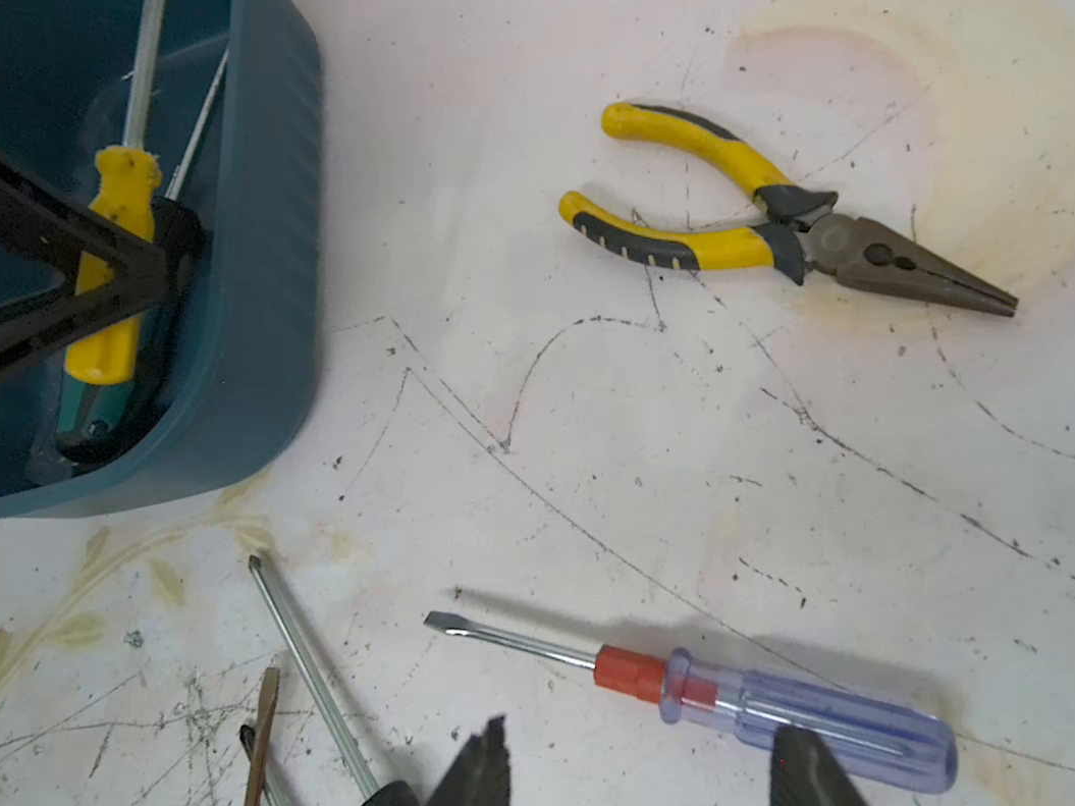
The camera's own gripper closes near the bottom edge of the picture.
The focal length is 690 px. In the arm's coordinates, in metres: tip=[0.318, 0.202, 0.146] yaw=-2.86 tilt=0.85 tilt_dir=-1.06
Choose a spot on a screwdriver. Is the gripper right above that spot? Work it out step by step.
Screwdriver: at (890, 741)
Where the gripper would land: (733, 710)
Offset right in the image ≈ 0.043 m
Offset up in the image ≈ -0.007 m
Image right, in the arm's axes = (cos(yaw), sin(yaw)) = (cos(-2.86), sin(-2.86)) = (-0.961, -0.278)
Image up, in the arm's axes = (-sin(yaw), cos(yaw)) = (0.278, -0.961)
Move = offset right * image right + offset up * image up = 0.043 * (-0.961, -0.278) + (-0.007) * (0.278, -0.961) = (-0.043, -0.005) m
New position = tip + move = (0.318, 0.202) + (-0.043, -0.005) = (0.275, 0.197) m
Length of the move = sqrt((-0.043)^2 + (-0.005)^2) = 0.043 m
Lined up (within 0.02 m)? 0.043 >= 0.02, so no
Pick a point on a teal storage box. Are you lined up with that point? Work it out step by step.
Teal storage box: at (34, 53)
Where the gripper would land: (733, 710)
Offset right in the image ≈ -0.319 m
Offset up in the image ≈ 0.263 m
Image right, in the arm's axes = (cos(yaw), sin(yaw)) = (cos(-2.86), sin(-2.86)) = (-0.961, -0.278)
Image up, in the arm's axes = (-sin(yaw), cos(yaw)) = (0.278, -0.961)
Move = offset right * image right + offset up * image up = -0.319 * (-0.961, -0.278) + 0.263 * (0.278, -0.961) = (0.380, -0.164) m
New position = tip + move = (0.318, 0.202) + (0.380, -0.164) = (0.698, 0.038) m
Length of the move = sqrt(0.380^2 + (-0.164)^2) = 0.414 m
Lined up (within 0.02 m)? 0.414 >= 0.02, so no
